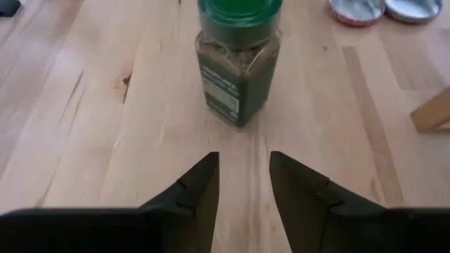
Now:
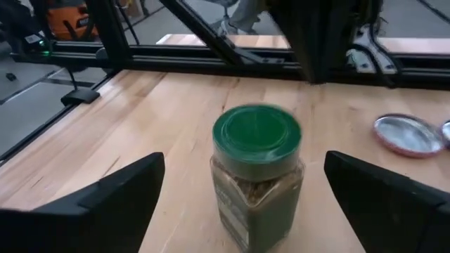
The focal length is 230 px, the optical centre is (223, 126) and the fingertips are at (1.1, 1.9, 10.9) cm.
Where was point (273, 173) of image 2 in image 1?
[259, 38]
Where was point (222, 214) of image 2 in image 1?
[209, 97]
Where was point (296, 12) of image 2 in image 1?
out of view
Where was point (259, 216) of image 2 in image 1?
[248, 82]
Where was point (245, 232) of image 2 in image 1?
[235, 102]
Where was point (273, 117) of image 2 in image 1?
out of view
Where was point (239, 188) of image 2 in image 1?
[228, 60]
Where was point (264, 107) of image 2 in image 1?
out of view
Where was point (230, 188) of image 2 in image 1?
[221, 62]
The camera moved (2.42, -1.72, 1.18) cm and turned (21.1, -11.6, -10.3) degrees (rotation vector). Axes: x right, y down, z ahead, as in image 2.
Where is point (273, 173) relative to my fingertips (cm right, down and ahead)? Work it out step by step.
Same point in image 1: (259, 38)
Lens distortion: small
Without the rotation = (259, 38) rotated by (-21.1, 11.6, 10.3) degrees = (313, 136)
Shift in x = 313 − 273 = 40 px
Pixels from centre = 313 − 223 = 90 px
Depth = (focal length × move right − pixels from centre × move ahead) / shift = (230 × 2.42 − 90 × 1.18) / 40 = (556.6 − 106.2) / 40 = 450.4 / 40 = 11.3 cm
Right of the camera = (x − centre x) × depth / focal length = (273 − 223) × 11.3 / 230 = 2.5 cm
Down from the camera = (y − centre y) × depth / focal length = (173 − 126) × 11.3 / 230 = 2.3 cm
From the fingertips = (right, down, depth) − fingertips = (2.5, 2.3, 11.3) − (1.1, 1.9, 10.9) = (1.4, 0.4, 0.4) cm
Between the fingers? yes
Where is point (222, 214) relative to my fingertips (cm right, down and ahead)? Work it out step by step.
Same point in image 1: (209, 97)
Lens distortion: small
Without the rotation = (209, 97) rotated by (-21.1, 11.6, 10.3) degrees = (254, 185)
Shift in x = 254 − 222 = 32 px
Pixels from centre = 254 − 223 = 31 px
Depth = (focal length × move right − pixels from centre × move ahead) / shift = (230 × 2.42 − 31 × 1.18) / 32 = (556.6 − 36.58) / 32 = 520.02 / 32 = 16.3 cm
Right of the camera = (x − centre x) × depth / focal length = (222 − 223) × 16.3 / 230 = -0.1 cm
Down from the camera = (y − centre y) × depth / focal length = (214 − 126) × 16.3 / 230 = 6.2 cm
From the fingertips = (right, down, depth) − fingertips = (-0.1, 6.2, 16.3) − (1.1, 1.9, 10.9) = (-1.2, 4.3, 5.4) cm
Between the fingers? no
